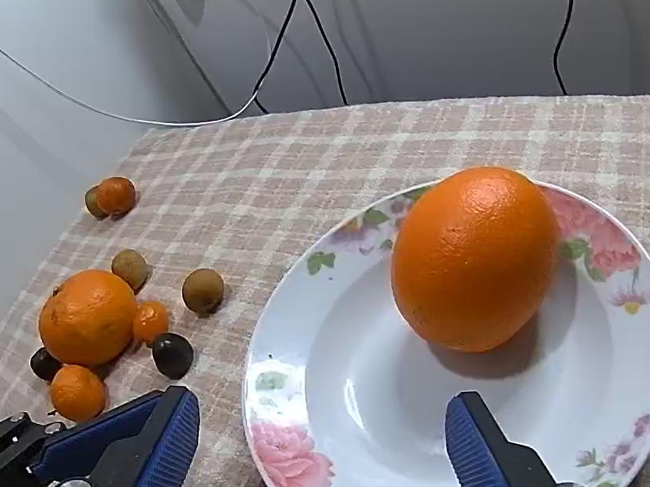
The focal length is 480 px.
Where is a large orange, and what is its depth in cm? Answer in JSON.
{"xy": [473, 257], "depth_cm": 15.9}
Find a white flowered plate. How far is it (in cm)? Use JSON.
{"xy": [306, 392], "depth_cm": 20.7}
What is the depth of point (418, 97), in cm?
51.4
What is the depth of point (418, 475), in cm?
17.3
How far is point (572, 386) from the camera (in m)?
0.165
